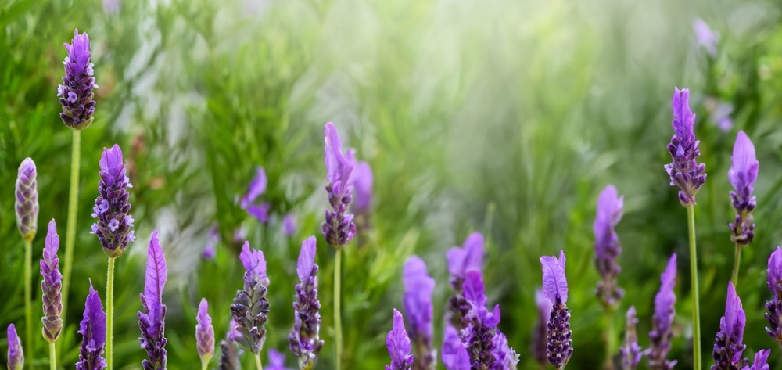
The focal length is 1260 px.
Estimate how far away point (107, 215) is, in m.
0.449
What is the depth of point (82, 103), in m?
0.461
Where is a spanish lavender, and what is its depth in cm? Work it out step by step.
Location: (52, 286)
Opposite edges: (52, 219), (52, 343)
Size in the image = 343 - 219 = 124 px
Physical size: about 4.4 cm
Depth = focal length * physical size / size in the image = 1260 * 4.4 / 124 = 44.7 cm
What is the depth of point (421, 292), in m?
0.528
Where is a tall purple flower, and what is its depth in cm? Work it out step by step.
Location: (338, 191)
Opposite edges: (332, 123), (338, 247)
Size in the image = sqrt((338 - 332)^2 + (247 - 123)^2) = 124 px
Physical size: about 4.6 cm
Depth = focal length * physical size / size in the image = 1260 * 4.6 / 124 = 46.7 cm
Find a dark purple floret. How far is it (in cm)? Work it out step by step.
Location: (112, 205)
Opposite edges: (112, 147), (114, 257)
Size in the image = sqrt((114 - 112)^2 + (257 - 147)^2) = 110 px
Physical size: about 3.9 cm
Depth = focal length * physical size / size in the image = 1260 * 3.9 / 110 = 44.7 cm
